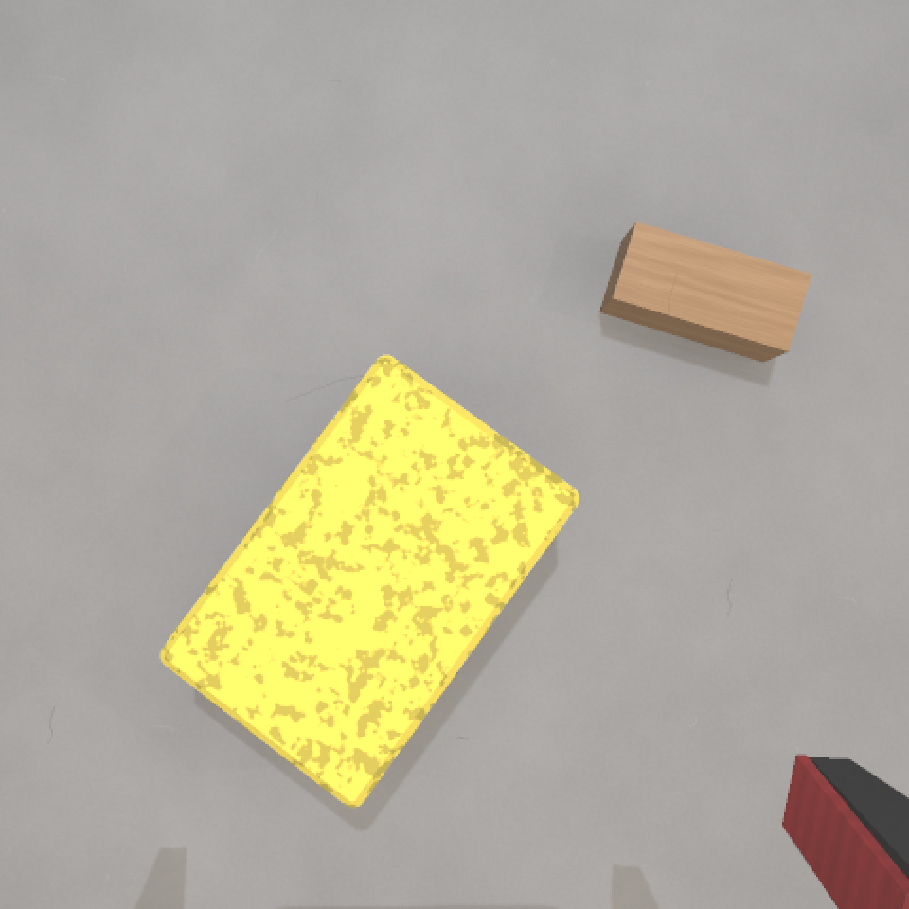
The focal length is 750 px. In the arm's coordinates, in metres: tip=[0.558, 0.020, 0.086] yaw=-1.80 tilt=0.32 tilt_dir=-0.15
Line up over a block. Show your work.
Block: pixel (705, 292)
Where the gripper would land: (394, 658)
Offset right in the picture ≈ 0.075 m
Offset up in the picture ≈ 0.089 m
Picture right, in the arm's axes = (cos(yaw), sin(yaw)) = (cos(-1.80), sin(-1.80)) = (-0.227, -0.974)
Picture up, in the arm's axes = (-sin(yaw), cos(yaw)) = (0.974, -0.227)
Move = offset right * picture right + offset up * picture up = 0.075 * (-0.227, -0.974) + 0.089 * (0.974, -0.227) = (0.070, -0.093) m
Goal = tip + move = (0.558, 0.020) + (0.070, -0.093) = (0.628, -0.073) m
Length of the move = sqrt(0.070^2 + (-0.093)^2) = 0.116 m
Lined up before moving (within 0.02 m)? 0.116 >= 0.02, so no
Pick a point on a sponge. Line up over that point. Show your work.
Sponge: pixel (370, 580)
Where the gripper would land: (394, 658)
Offset right in the picture ≈ -0.006 m
Offset up in the picture ≈ 0.017 m
Picture right, in the arm's axes = (cos(yaw), sin(yaw)) = (cos(-1.80), sin(-1.80)) = (-0.227, -0.974)
Picture up, in the arm's axes = (-sin(yaw), cos(yaw)) = (0.974, -0.227)
Move = offset right * picture right + offset up * picture up = -0.006 * (-0.227, -0.974) + 0.017 * (0.974, -0.227) = (0.018, 0.002) m
Goal = tip + move = (0.558, 0.020) + (0.018, 0.002) = (0.576, 0.022) m
Length of the move = sqrt(0.018^2 + 0.002^2) = 0.018 m
Lined up before moving (within 0.02 m)? 0.018 < 0.02, so yes
